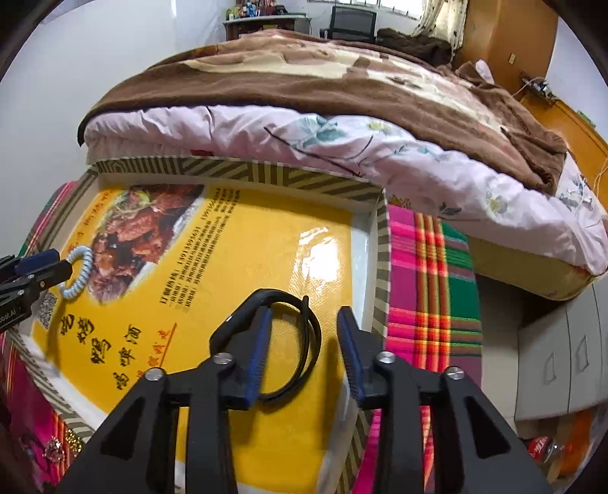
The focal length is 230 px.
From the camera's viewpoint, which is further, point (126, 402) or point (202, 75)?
point (202, 75)

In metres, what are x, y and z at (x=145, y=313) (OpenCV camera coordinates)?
(-0.110, 0.041, 0.134)

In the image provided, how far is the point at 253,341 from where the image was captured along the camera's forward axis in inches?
3.66

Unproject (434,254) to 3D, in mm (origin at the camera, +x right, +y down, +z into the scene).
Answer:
(111, -1, 174)

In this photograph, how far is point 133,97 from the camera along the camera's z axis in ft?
1.325

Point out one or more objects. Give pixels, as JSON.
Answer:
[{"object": "black band", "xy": [313, 334]}, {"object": "red bottle", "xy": [539, 448]}]

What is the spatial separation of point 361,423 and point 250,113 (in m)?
0.475

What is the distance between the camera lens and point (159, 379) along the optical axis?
0.064 meters

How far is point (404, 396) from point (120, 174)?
12.26 inches

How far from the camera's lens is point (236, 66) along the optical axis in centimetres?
53.9

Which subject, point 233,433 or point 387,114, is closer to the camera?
point 233,433

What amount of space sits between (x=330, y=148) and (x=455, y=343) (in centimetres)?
33.7

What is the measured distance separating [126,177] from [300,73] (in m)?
0.581

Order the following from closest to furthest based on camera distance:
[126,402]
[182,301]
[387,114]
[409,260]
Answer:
[126,402] < [182,301] < [409,260] < [387,114]

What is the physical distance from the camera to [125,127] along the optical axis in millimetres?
396

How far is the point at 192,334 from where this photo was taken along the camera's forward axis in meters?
0.131

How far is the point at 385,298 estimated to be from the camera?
0.118 meters

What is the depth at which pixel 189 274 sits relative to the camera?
0.152 m
